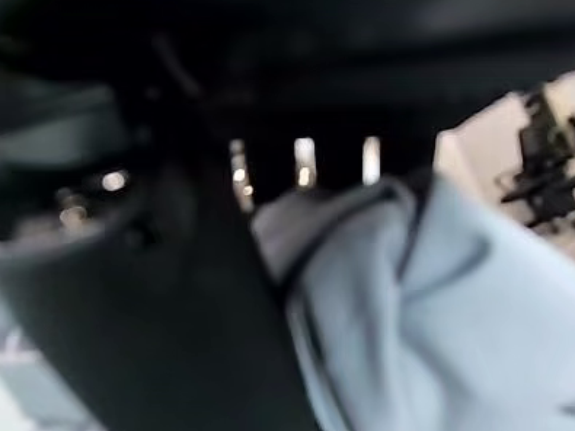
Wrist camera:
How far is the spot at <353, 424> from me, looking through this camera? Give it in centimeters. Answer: 9.0 cm
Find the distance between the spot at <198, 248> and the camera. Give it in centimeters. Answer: 7.3 cm
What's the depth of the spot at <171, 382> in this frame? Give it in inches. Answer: 3.2 in
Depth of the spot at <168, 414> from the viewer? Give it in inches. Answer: 3.3 in
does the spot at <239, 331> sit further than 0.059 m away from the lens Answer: yes
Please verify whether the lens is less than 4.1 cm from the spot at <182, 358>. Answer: no
